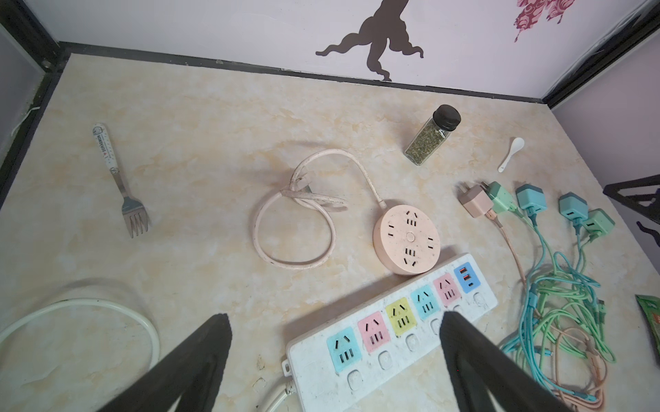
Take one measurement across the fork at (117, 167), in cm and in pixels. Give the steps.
Real size ≈ 16.8 cm
Edge pixels: (102, 123), (141, 234)
Size in pixels = √((141 − 102)² + (234 − 123)²) = 118 px
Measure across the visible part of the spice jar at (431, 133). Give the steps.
Real size ≈ 4.2 cm
Edge pixels: (423, 126), (442, 142)
Size in pixels = √((442 − 423)² + (142 − 126)²) = 25 px
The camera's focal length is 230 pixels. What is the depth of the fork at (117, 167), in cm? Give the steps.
Depth = focal length × real size ÷ size in pixels = 230 × 16.8 ÷ 118 = 32.7 cm
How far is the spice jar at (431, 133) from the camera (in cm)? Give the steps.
Depth = focal length × real size ÷ size in pixels = 230 × 4.2 ÷ 25 = 38.6 cm
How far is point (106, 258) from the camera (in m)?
0.274
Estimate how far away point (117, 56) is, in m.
0.401
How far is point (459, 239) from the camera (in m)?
0.407
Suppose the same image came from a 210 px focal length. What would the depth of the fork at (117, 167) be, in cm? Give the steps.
Depth = focal length × real size ÷ size in pixels = 210 × 16.8 ÷ 118 = 29.9 cm
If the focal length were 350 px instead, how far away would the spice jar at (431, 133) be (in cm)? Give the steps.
Depth = focal length × real size ÷ size in pixels = 350 × 4.2 ÷ 25 = 58.8 cm
